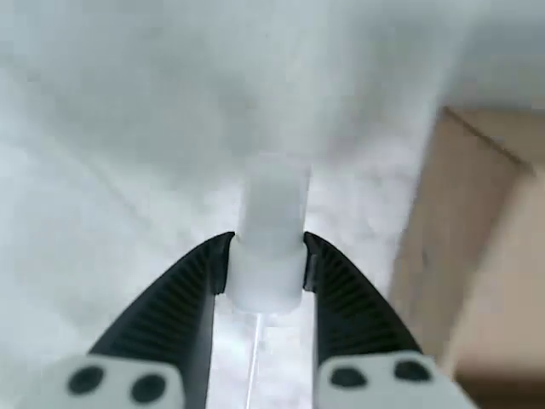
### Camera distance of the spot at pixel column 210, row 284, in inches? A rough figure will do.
5 in

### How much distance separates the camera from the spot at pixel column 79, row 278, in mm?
162 mm

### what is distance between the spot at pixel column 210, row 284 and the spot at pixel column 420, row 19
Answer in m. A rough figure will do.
0.10 m

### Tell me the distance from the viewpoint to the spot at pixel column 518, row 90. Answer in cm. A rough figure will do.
13 cm

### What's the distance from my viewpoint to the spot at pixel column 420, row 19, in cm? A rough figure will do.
12 cm

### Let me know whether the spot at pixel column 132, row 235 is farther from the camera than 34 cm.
no

